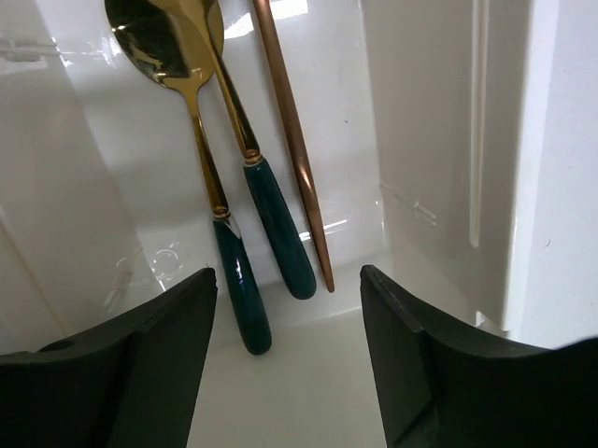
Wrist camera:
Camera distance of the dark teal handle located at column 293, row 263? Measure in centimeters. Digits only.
18.1

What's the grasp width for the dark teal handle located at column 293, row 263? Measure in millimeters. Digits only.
14

